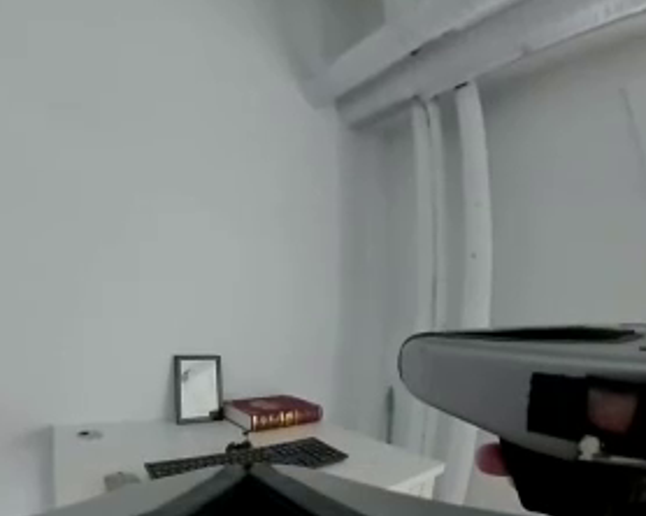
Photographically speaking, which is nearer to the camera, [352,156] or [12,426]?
[12,426]

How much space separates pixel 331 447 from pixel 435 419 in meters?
0.540

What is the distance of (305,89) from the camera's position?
1.407 meters

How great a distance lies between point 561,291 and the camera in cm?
110.4

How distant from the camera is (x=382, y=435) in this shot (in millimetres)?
1503

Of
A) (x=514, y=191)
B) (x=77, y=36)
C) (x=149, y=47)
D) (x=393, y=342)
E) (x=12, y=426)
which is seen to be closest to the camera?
(x=12, y=426)

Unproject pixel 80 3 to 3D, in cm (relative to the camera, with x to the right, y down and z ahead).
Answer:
(-71.9, -85.0, 81.7)

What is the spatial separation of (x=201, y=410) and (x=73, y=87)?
103.6 centimetres

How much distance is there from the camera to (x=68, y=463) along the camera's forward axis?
498 millimetres

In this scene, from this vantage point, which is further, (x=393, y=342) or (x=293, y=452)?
(x=393, y=342)

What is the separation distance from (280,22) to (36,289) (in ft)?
4.636

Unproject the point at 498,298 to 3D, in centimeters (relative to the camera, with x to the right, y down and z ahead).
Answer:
(62.3, 13.5, 122.8)

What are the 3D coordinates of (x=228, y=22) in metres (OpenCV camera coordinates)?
(-0.320, -0.925, 1.198)

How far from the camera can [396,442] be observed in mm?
1449

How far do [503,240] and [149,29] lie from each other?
4.645 feet

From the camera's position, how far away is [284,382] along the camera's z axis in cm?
118.0

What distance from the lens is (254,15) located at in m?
1.289

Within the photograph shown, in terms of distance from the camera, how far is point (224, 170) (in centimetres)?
111.0

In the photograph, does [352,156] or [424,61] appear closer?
[424,61]

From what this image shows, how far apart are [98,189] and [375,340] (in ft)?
4.003

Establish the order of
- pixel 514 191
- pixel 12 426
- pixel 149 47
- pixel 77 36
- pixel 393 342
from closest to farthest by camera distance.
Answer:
pixel 12 426 → pixel 77 36 → pixel 149 47 → pixel 514 191 → pixel 393 342

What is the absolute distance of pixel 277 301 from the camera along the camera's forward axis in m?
1.195

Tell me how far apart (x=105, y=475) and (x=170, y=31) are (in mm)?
1327
